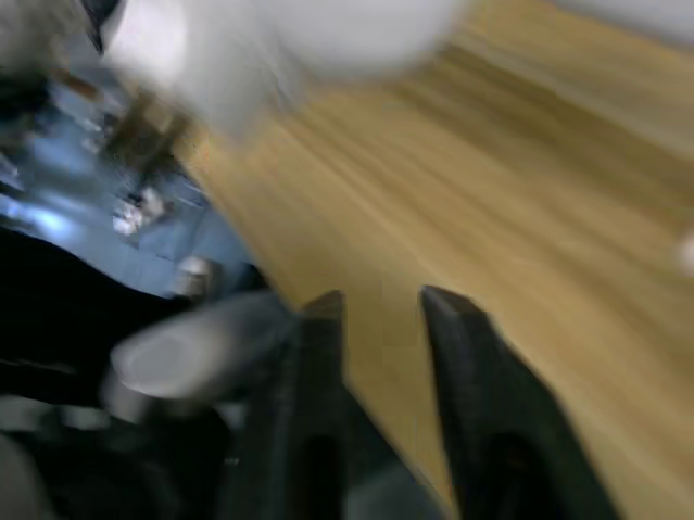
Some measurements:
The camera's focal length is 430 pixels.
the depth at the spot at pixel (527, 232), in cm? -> About 26.8 centimetres from the camera.
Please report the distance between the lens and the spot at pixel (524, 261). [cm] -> Roughly 26.3 centimetres from the viewpoint.
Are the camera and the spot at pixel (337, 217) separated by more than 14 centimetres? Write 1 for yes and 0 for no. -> 1
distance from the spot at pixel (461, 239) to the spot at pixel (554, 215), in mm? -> It comes to 59 millimetres.
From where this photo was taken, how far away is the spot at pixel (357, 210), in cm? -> Roughly 33.0 centimetres from the viewpoint.
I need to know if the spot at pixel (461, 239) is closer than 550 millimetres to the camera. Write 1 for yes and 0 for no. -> 1
